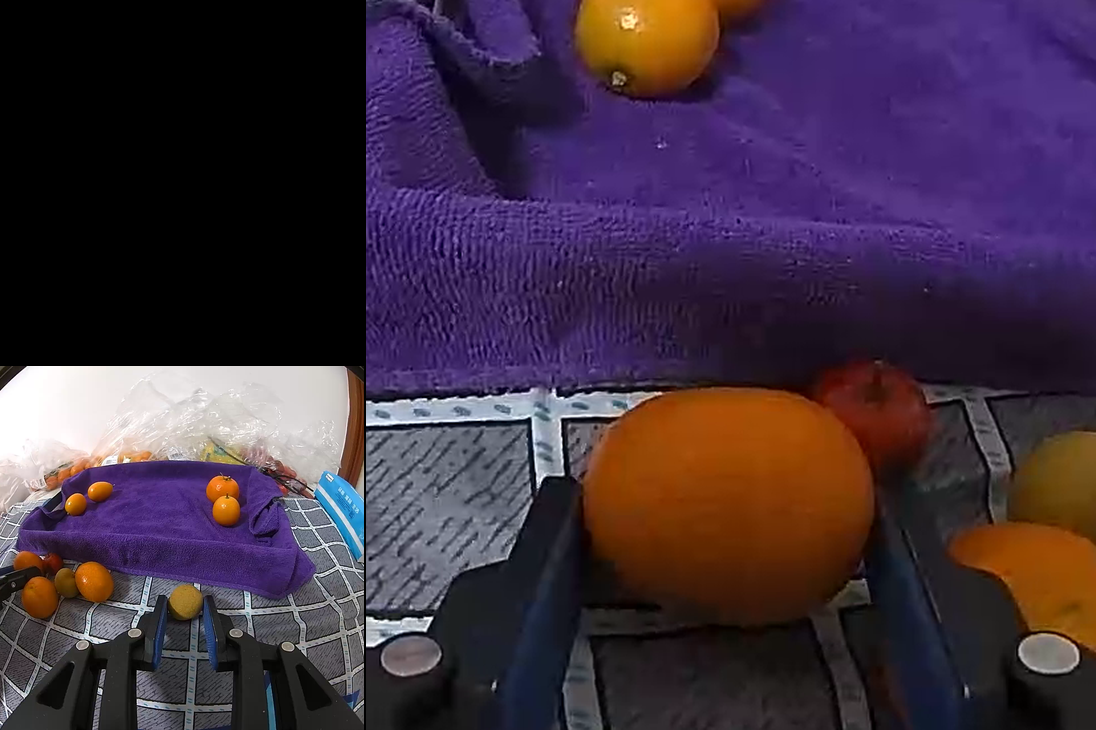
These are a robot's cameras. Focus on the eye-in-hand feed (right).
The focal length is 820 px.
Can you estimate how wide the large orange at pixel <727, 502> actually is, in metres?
0.039
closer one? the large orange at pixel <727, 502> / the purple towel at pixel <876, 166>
large orange
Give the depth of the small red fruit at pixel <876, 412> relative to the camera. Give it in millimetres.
133
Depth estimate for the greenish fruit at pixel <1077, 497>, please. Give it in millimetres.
129
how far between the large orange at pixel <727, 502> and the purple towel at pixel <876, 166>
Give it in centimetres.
11.8
